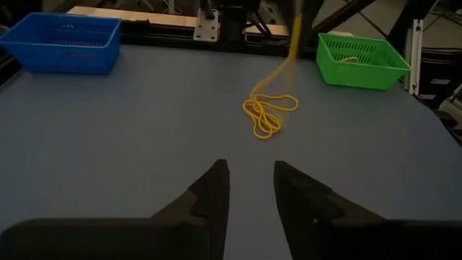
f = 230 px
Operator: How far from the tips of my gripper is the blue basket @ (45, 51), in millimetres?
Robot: Approximately 400 mm
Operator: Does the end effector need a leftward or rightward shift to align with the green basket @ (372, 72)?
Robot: Right
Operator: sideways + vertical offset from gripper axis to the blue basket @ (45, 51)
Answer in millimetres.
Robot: 291 mm left, 51 mm up
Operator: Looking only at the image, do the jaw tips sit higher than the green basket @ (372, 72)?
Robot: No
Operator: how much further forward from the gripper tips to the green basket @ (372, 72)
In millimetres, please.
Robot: Approximately 343 mm
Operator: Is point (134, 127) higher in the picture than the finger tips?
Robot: Yes
